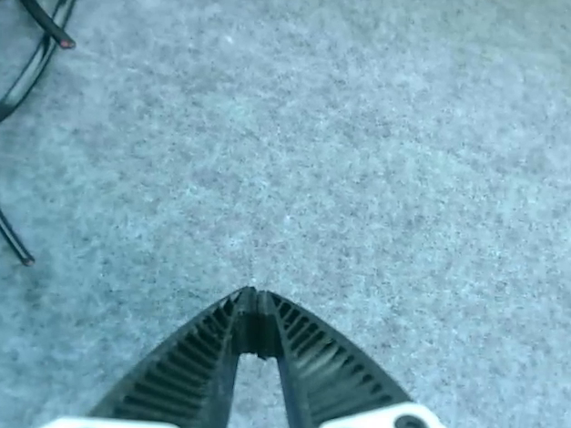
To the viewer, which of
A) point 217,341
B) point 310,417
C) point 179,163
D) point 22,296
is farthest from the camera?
point 179,163

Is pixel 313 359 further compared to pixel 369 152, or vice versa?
pixel 369 152

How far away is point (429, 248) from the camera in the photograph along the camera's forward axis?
0.175m

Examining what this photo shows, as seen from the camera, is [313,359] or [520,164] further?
[520,164]

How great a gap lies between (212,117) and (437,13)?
13.1 cm

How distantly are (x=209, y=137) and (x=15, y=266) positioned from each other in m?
0.081

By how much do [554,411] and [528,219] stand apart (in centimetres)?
8.4

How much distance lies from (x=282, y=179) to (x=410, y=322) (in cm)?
7.8

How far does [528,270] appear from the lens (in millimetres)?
184

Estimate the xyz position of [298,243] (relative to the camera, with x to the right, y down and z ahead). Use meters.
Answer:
(0.005, 0.012, 0.163)

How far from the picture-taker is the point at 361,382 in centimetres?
8.4

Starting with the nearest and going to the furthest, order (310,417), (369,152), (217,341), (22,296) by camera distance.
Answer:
(310,417), (217,341), (22,296), (369,152)

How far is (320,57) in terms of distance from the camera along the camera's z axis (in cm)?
18.6

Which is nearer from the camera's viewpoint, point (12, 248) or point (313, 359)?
point (313, 359)

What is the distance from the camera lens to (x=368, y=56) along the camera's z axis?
0.192 meters

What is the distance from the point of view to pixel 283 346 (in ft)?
0.316

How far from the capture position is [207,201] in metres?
0.158

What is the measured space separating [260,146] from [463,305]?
108 millimetres

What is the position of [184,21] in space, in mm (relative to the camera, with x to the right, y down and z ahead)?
(-43, -81, 175)

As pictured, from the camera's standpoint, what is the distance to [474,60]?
0.678ft

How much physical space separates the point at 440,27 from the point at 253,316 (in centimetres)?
17.7

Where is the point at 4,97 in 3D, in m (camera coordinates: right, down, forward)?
(-0.101, -0.042, 0.149)

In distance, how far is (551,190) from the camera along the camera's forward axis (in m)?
0.198
